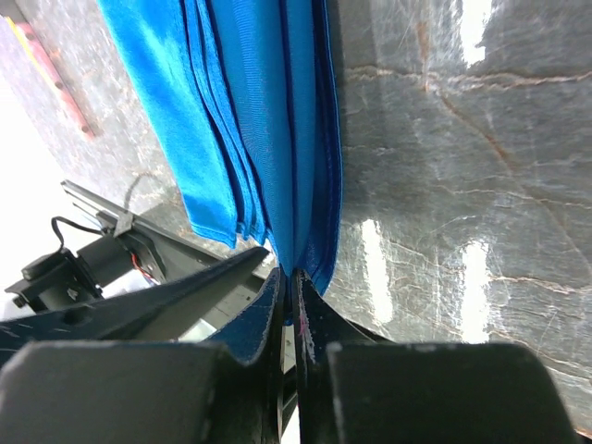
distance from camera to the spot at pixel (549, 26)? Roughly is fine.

Judging by eye, the spot at pixel (549, 26) is 8 cm from the camera.

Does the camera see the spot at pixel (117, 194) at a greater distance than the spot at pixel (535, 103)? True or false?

true

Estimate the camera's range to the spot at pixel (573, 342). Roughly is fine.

Relative to the camera, the spot at pixel (573, 342) sits at a depth of 12 cm.

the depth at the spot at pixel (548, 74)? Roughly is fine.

Judging by eye, the spot at pixel (548, 74) is 9 cm from the camera.

